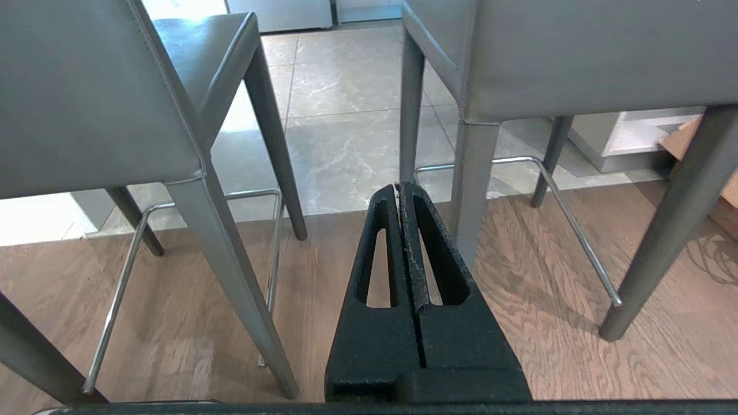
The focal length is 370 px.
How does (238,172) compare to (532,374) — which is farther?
(238,172)

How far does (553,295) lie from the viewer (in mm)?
854

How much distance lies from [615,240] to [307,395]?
843 mm

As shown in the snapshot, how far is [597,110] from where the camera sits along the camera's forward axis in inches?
16.34

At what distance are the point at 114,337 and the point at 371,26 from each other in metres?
2.109

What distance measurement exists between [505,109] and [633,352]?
65.4cm

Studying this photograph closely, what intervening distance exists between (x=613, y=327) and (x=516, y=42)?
25.80 inches

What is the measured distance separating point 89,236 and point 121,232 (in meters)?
0.091

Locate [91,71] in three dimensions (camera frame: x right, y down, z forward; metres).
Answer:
(-0.211, -0.106, 0.281)

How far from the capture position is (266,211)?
1106 millimetres

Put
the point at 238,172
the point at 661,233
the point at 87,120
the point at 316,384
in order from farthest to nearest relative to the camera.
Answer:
the point at 238,172
the point at 316,384
the point at 661,233
the point at 87,120

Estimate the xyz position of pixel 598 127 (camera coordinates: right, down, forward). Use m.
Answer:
(0.650, -0.239, 1.063)

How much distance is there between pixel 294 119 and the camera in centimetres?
149.4

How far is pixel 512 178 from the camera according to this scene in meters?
1.154

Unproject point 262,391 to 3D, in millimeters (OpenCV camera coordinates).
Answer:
(-212, 356, 733)

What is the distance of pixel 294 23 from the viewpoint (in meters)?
2.246

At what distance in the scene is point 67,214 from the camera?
1.134 meters

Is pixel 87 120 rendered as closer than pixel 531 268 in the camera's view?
Yes

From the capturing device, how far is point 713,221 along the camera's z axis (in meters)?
0.994

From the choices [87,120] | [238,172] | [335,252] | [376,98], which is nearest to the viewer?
[87,120]

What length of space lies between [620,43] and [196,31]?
548 mm

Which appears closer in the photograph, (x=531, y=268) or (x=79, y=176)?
(x=79, y=176)

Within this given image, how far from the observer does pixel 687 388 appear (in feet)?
2.294
